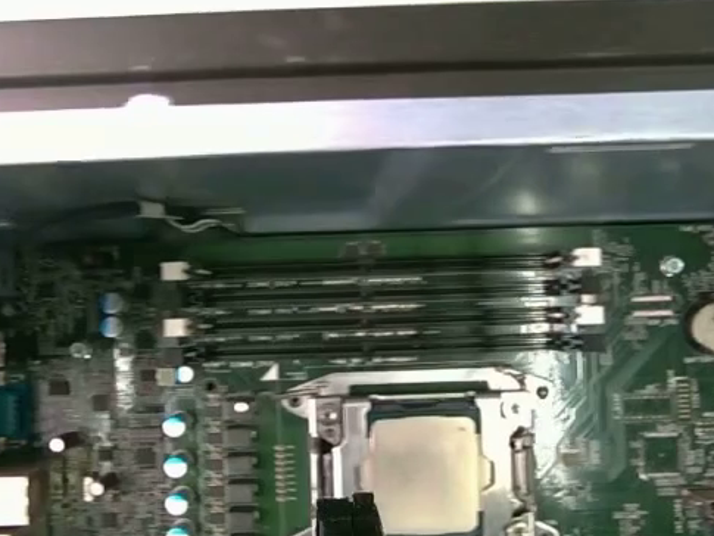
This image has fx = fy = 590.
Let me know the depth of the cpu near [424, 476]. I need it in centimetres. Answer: 21.2 centimetres
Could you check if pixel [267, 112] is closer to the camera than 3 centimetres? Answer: no
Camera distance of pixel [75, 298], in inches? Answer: 8.5 inches
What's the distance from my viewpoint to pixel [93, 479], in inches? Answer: 8.1 inches
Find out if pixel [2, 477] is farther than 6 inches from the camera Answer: yes
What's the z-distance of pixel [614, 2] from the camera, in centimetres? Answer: 7.8 centimetres
